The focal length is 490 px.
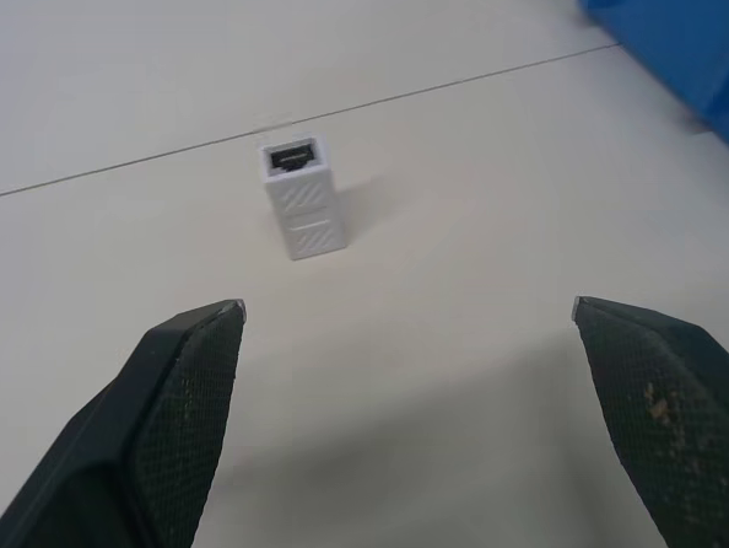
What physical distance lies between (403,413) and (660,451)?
0.176 feet

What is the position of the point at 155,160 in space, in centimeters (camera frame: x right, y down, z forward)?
(-8.4, -4.6, 19.5)

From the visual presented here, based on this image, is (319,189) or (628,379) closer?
(628,379)

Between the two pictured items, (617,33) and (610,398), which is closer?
(610,398)

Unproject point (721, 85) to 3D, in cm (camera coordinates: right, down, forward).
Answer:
(12.2, -6.4, 16.1)

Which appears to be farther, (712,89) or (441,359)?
(712,89)

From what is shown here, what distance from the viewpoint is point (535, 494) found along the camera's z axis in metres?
0.09

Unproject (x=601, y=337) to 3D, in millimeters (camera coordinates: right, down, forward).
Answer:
(44, 12, 88)

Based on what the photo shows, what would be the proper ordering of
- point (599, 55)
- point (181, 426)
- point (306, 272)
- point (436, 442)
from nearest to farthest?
point (181, 426)
point (436, 442)
point (306, 272)
point (599, 55)

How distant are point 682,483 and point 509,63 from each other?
191mm

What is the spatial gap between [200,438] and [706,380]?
0.241ft

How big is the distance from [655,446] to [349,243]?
0.345 feet

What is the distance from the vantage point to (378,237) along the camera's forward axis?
158 mm

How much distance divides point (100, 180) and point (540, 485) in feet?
0.61

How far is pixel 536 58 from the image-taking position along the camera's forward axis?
212 mm

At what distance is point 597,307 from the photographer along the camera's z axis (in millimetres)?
90

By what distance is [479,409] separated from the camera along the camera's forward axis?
0.360 feet

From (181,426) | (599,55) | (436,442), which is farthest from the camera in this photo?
(599,55)

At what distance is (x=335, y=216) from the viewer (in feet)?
0.49

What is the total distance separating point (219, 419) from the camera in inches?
3.33

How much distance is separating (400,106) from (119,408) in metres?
0.17

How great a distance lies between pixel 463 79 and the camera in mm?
207

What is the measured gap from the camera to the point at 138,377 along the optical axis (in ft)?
0.22
